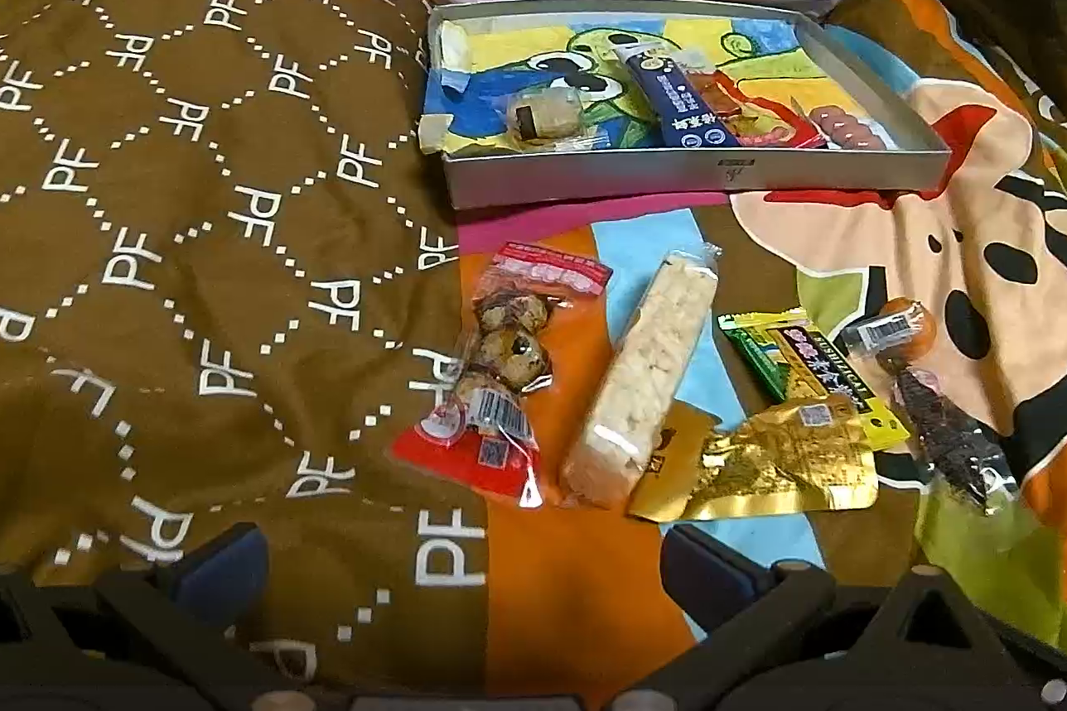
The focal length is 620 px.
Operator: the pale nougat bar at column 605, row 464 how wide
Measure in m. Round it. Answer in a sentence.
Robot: To fit around the pale nougat bar at column 605, row 464, the fingers should spread 0.03 m.
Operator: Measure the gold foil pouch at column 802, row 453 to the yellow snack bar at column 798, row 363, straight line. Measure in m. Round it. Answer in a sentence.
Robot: The straight-line distance between the gold foil pouch at column 802, row 453 and the yellow snack bar at column 798, row 363 is 0.07 m.
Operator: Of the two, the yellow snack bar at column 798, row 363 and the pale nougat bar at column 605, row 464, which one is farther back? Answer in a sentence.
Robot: From the camera's viewpoint, the farther of the yellow snack bar at column 798, row 363 and the pale nougat bar at column 605, row 464 is the yellow snack bar.
